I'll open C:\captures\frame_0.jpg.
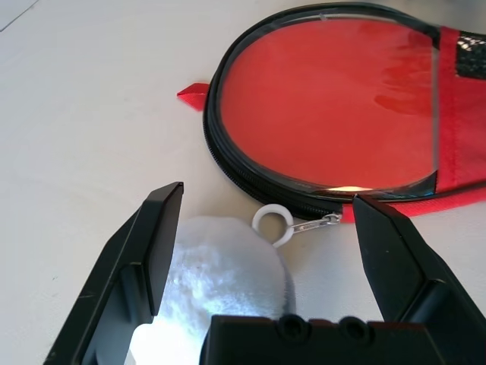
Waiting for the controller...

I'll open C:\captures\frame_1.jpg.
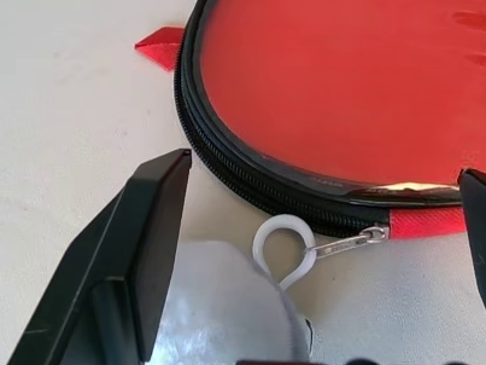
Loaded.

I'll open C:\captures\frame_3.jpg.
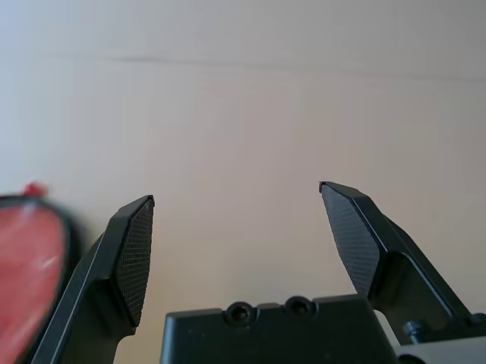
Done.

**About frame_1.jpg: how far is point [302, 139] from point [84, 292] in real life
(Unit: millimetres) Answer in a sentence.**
They're about 144 millimeters apart.

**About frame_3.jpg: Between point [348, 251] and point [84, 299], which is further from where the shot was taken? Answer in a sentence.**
I think point [348, 251].

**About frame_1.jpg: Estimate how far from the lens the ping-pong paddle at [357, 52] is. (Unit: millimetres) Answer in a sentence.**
The ping-pong paddle at [357, 52] sits about 220 millimeters away.

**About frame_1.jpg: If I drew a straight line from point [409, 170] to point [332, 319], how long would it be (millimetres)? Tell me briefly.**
Just about 67 millimeters.

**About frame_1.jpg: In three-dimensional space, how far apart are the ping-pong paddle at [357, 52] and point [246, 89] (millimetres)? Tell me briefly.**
Close to 56 millimeters.

